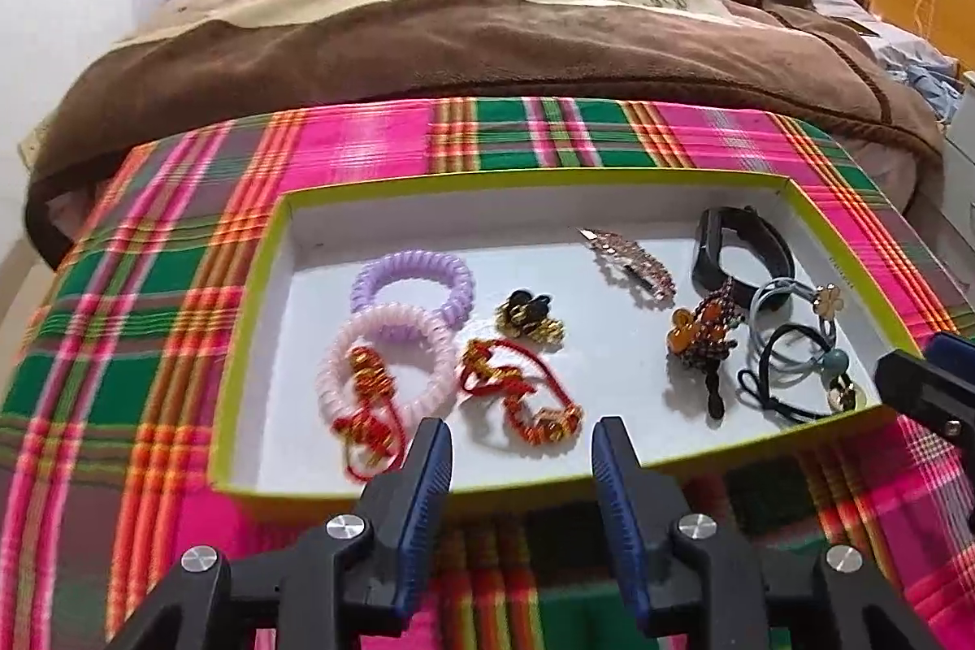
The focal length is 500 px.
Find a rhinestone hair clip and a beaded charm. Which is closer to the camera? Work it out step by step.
Rhinestone hair clip: pixel (630, 266), depth ≈ 23.5 cm
Beaded charm: pixel (703, 344), depth ≈ 18.3 cm
Depths: 18.3 < 23.5
Closer to the camera: beaded charm
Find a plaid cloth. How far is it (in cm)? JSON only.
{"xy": [126, 319], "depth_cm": 19.7}
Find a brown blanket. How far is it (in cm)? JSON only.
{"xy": [491, 19], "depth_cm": 67.7}
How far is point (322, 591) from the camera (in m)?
0.060
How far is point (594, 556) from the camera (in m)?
0.149
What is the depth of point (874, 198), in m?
0.320
